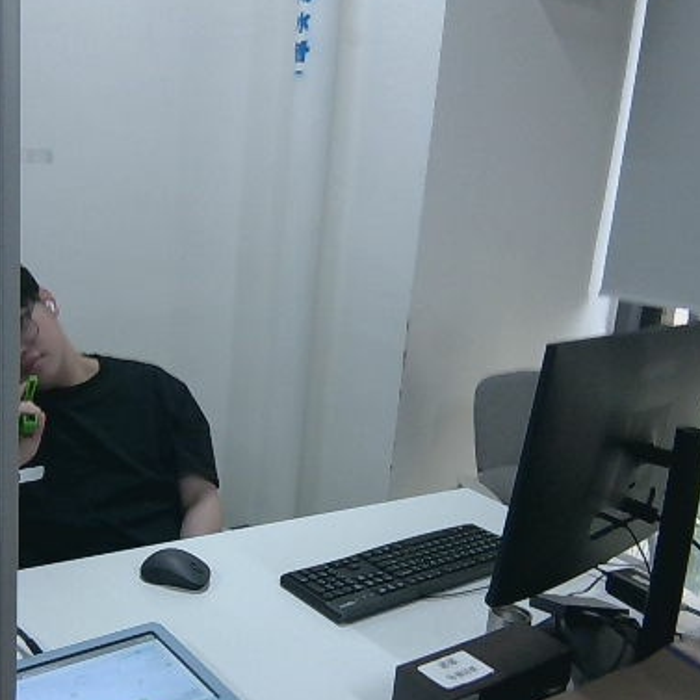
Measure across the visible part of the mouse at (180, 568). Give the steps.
True size ≈ 10.1 cm
Edge pixels: (143, 562), (209, 574)
Size in the image = sqrt((209 - 143)^2 + (574 - 562)^2) = 67 px
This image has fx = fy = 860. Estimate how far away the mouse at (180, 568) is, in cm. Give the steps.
Depth = focal length * true size / size in the image = 860 * 10.1 / 67 = 129.6 cm
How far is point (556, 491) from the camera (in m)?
1.00
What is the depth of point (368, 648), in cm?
114.9
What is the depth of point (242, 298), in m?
2.82
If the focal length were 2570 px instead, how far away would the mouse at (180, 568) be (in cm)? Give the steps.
Depth = focal length * true size / size in the image = 2570 * 10.1 / 67 = 387.4 cm
